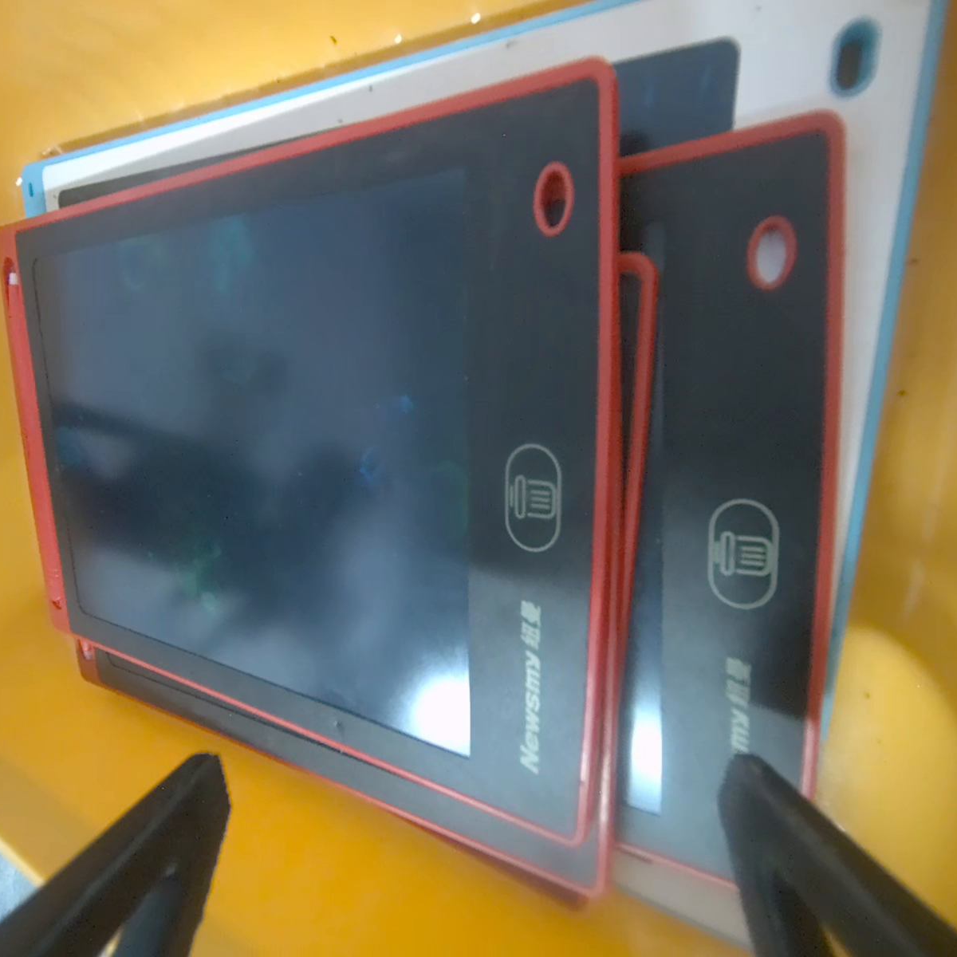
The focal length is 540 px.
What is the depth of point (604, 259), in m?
0.097
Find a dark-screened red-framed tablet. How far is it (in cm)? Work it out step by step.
Location: (734, 201)
Edge pixels: (728, 881), (733, 132)
Size in pixels = √((733 - 728)² + (881 - 132)²) = 749 px
True size ≈ 13.7 cm
Distance from the camera = focal length × true size / size in pixels = 540 × 13.7 / 749 = 9.9 cm
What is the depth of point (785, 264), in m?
0.092
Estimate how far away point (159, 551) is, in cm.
17.9
